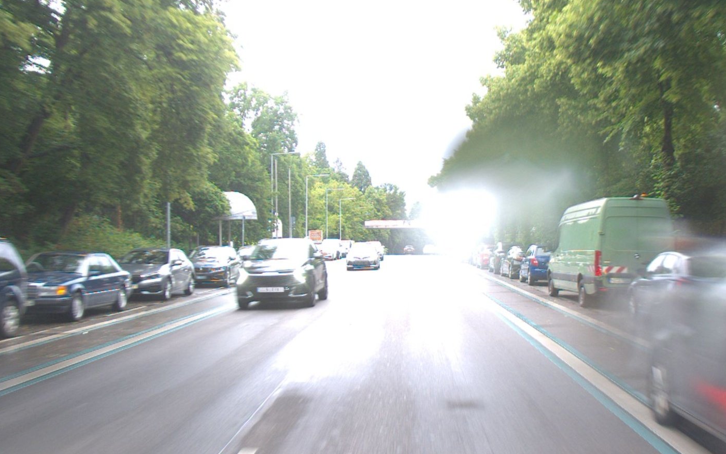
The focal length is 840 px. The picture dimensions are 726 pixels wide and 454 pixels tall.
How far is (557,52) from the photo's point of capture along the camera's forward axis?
18.4 meters

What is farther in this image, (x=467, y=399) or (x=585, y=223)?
(x=585, y=223)

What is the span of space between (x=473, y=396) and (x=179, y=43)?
17.5m

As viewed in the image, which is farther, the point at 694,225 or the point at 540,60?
the point at 694,225

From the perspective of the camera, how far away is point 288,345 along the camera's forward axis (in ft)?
41.6

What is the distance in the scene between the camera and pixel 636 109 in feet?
83.3

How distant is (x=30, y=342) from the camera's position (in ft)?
47.1

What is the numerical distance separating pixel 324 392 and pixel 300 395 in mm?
269

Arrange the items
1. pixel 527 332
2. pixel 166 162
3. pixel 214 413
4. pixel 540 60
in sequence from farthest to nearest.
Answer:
1. pixel 540 60
2. pixel 166 162
3. pixel 527 332
4. pixel 214 413

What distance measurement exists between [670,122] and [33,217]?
71.6 ft

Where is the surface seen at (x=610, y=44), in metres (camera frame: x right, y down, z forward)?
(5.26, -3.69, 17.49)

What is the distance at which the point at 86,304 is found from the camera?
1846 centimetres

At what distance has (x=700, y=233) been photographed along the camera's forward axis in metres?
37.1

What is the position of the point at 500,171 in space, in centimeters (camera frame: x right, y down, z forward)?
(941, -362, 5682)

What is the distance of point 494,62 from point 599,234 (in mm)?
21508

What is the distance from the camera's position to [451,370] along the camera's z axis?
395 inches

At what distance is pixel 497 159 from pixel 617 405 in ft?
133

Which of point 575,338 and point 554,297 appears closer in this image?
point 575,338

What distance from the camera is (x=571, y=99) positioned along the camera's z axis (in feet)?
106

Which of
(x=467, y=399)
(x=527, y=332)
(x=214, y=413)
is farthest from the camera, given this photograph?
(x=527, y=332)

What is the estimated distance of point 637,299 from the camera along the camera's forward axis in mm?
16684

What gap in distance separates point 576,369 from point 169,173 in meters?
22.9

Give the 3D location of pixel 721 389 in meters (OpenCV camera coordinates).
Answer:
(2.55, 1.10, 5.80)
